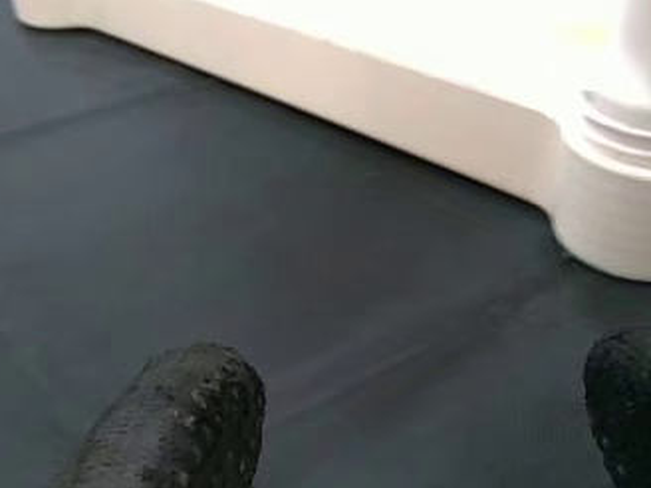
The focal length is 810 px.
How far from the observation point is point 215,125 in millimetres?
323

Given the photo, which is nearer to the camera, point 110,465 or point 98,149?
point 110,465

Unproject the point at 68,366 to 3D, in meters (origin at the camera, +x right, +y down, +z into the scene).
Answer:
(-0.067, 0.032, 0.211)

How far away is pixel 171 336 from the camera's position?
0.221m

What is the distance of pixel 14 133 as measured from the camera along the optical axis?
1.043 feet

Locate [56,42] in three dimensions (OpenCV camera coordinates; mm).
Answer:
(-127, -95, 392)

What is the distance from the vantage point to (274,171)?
293 mm

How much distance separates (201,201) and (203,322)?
0.211ft

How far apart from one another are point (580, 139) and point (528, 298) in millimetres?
50

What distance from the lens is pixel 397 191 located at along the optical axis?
280mm

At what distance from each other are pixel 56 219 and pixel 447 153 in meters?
0.135

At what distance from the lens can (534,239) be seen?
25.4cm

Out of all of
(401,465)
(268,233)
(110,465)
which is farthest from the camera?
(268,233)

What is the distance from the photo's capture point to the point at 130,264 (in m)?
0.248

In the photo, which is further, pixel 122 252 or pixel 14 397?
pixel 122 252

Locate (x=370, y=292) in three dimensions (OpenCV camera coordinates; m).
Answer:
(0.014, 0.014, 0.234)

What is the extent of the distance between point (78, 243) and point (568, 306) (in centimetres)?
15.3

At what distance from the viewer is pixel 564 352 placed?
210mm

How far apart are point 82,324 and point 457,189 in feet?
0.437

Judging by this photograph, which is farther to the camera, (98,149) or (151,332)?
(98,149)

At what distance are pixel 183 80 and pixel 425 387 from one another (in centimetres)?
21.0

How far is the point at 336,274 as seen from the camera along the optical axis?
0.242 metres

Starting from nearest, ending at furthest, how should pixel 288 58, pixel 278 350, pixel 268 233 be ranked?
pixel 278 350, pixel 268 233, pixel 288 58
